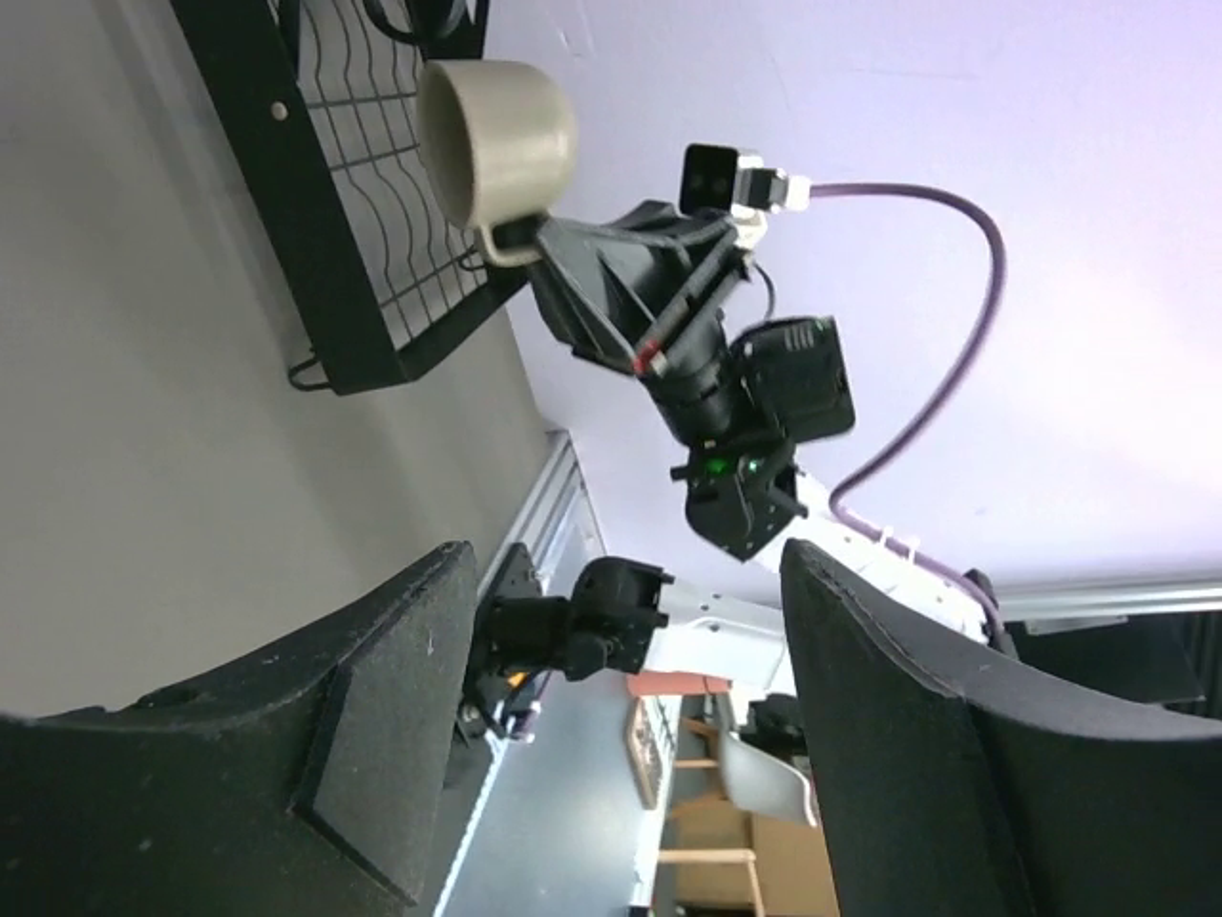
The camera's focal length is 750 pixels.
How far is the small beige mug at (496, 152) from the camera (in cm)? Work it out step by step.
Physical size ≈ 8.1 cm
Opposite edges: (496, 62), (496, 264)
Size in the image = 264 - 62 = 202 px
Depth = focal length · physical size / size in the image = 750 · 8.1 / 202 = 30.1 cm
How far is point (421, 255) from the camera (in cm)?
59.2
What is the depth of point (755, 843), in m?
3.452
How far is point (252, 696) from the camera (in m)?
0.072
